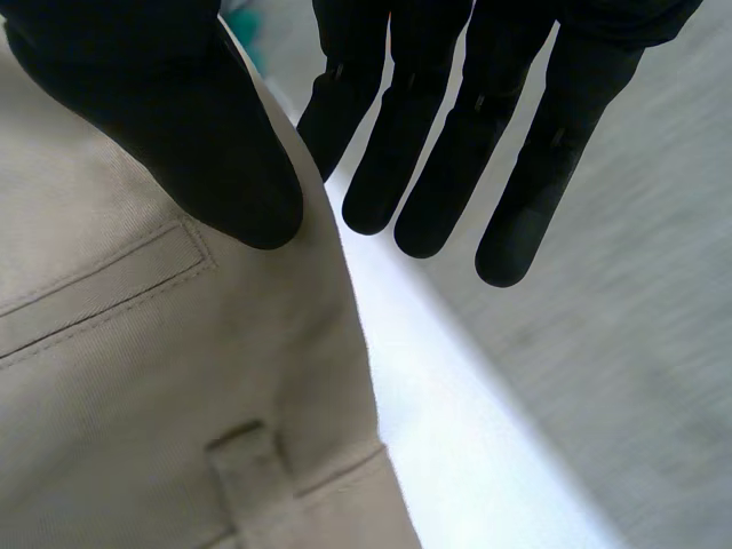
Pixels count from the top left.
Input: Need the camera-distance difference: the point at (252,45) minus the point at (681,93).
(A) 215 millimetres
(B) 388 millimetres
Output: B
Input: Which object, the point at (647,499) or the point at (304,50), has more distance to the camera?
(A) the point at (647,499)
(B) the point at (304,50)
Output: B
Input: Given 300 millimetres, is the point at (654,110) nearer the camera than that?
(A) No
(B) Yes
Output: A
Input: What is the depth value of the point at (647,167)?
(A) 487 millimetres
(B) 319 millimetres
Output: A
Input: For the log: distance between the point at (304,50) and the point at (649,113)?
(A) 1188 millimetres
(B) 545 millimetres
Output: B
